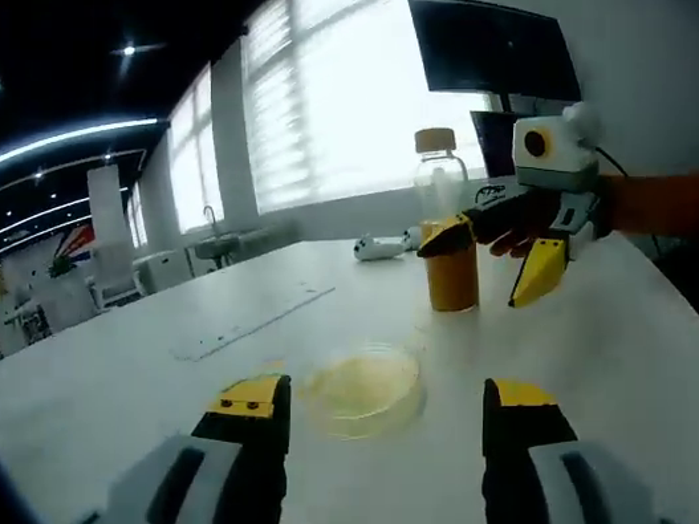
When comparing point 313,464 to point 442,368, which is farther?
point 442,368

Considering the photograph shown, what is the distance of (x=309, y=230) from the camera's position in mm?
1839

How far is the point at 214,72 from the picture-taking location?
7.269ft

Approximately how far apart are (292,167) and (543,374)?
187.0 cm

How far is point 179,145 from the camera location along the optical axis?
3.092 metres

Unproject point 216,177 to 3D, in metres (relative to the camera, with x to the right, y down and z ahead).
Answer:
(-1.337, -0.832, 2.496)

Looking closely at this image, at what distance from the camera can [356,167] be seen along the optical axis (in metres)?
1.503

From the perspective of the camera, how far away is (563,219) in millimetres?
170

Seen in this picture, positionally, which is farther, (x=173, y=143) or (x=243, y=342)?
(x=173, y=143)

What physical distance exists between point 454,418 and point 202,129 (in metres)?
3.362

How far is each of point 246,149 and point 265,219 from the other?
0.630m

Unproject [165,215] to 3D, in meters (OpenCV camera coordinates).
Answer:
(-3.092, -0.754, 3.911)

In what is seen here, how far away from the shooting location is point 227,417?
0.254ft

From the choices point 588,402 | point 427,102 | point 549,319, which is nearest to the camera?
point 588,402

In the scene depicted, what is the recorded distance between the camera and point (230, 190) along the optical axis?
2383 mm

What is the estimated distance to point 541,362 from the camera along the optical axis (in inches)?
7.47

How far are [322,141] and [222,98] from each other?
1.501 meters

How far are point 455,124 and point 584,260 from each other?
0.975 m

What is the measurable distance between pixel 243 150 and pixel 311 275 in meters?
1.946

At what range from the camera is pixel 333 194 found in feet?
5.405

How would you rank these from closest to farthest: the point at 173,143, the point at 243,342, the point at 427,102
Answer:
the point at 243,342, the point at 427,102, the point at 173,143

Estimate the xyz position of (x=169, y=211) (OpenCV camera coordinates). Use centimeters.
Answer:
(-287.5, -77.8, 373.9)
